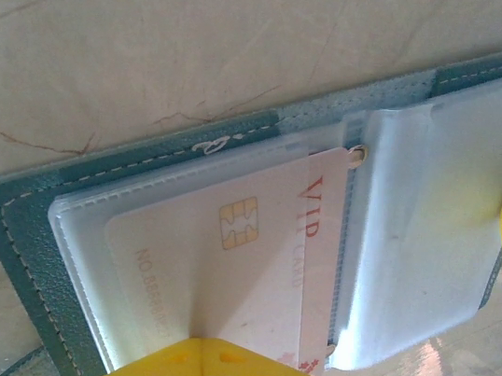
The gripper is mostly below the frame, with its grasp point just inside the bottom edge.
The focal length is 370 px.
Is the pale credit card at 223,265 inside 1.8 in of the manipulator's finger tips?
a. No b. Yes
b
